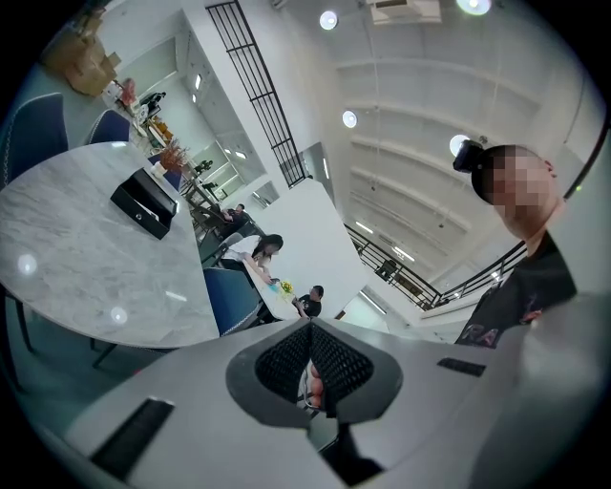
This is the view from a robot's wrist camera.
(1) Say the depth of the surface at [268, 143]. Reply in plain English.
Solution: It's about 11.4 feet away.
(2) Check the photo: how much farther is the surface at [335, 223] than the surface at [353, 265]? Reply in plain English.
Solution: 1.9 feet.
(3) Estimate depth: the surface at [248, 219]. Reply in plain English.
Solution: Its depth is about 11.7 feet.
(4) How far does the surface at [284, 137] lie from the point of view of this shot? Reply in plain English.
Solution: Estimated at 11.9 feet.
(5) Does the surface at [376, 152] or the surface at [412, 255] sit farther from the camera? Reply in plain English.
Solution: The surface at [412, 255] is further.
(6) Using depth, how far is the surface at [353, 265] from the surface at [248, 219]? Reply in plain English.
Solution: About 9.2 feet.
